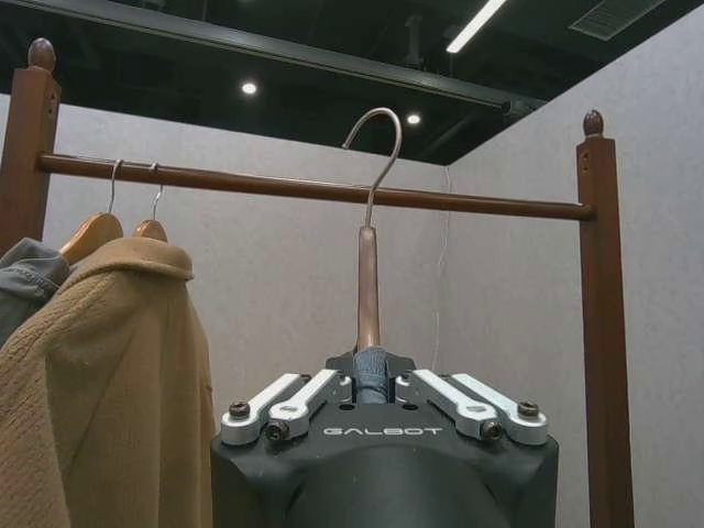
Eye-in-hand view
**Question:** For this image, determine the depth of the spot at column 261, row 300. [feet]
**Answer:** 7.1 feet

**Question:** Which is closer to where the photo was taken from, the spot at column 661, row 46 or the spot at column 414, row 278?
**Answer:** The spot at column 661, row 46

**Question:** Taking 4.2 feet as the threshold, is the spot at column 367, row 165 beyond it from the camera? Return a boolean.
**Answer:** True

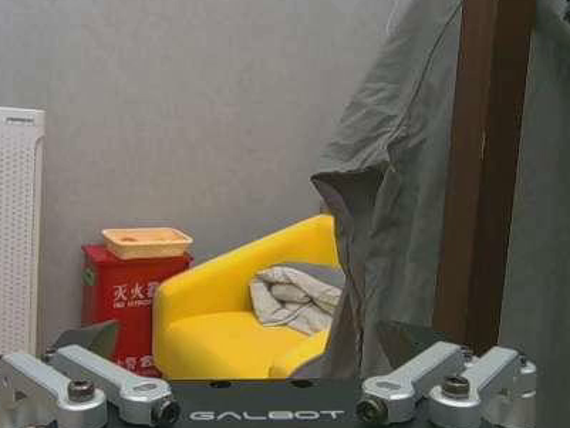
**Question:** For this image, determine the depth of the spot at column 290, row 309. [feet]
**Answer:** 6.1 feet

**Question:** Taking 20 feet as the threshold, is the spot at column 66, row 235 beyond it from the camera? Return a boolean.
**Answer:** False

